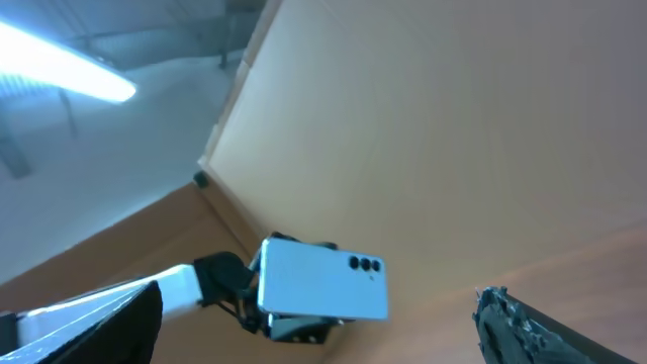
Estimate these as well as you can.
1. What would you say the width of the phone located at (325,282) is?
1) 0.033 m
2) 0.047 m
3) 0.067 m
3
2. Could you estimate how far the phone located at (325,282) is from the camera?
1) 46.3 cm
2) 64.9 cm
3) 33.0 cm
3
